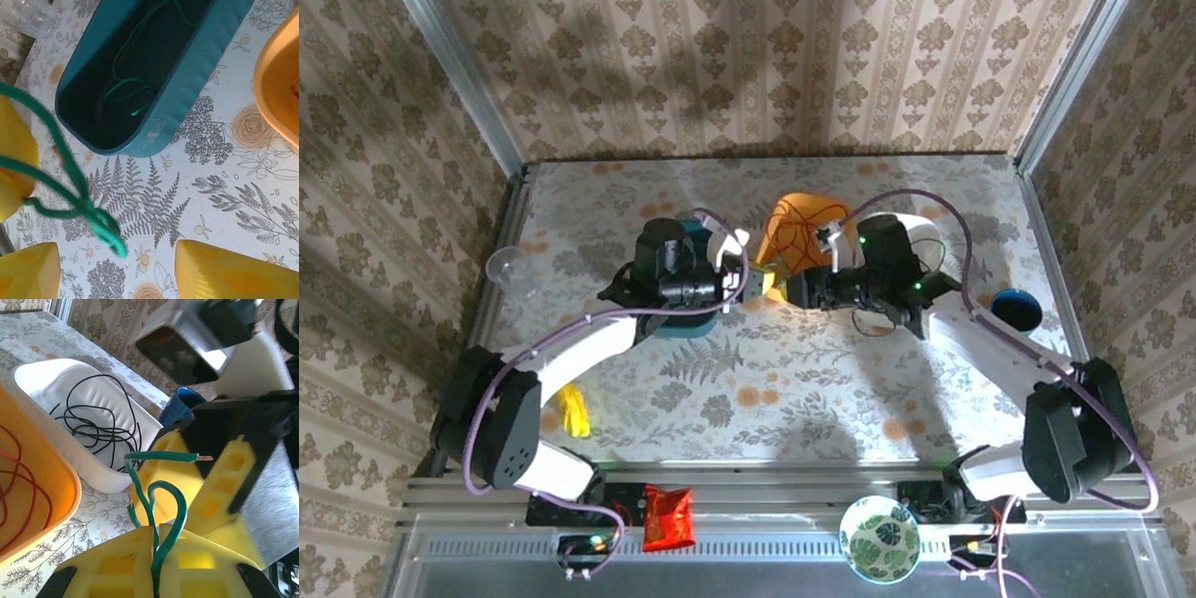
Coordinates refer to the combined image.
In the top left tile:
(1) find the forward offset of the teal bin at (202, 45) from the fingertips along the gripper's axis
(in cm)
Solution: 19.5
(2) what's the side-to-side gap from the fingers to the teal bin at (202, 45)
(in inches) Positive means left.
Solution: -3.0
